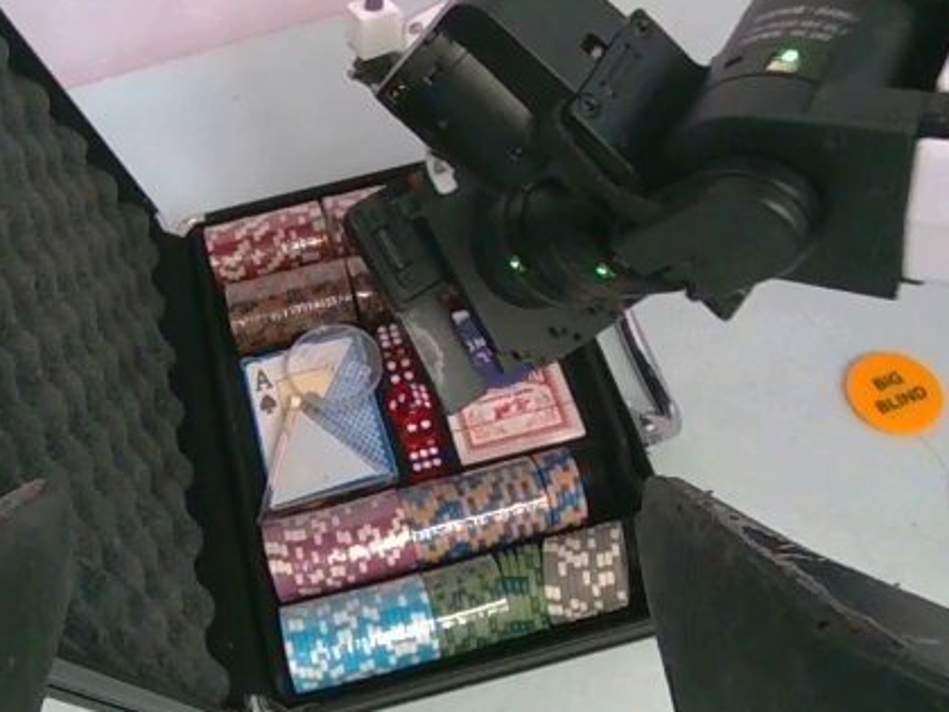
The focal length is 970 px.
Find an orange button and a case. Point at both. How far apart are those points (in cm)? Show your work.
Orange button: at (895, 392), depth ~ 51.8 cm
Case: at (57, 360), depth ~ 39.3 cm
Offset in the image plane ~ 40.9 cm
Depth offset = 51.8 - 39.3 = 12.5 cm
Distance = sqrt(offset in the image plane**2 + depth offset**2) = sqrt(40.9**2 + 12.5**2) = 42.8 cm
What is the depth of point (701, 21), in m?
0.671
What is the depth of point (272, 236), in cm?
55.0
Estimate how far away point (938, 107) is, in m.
0.225
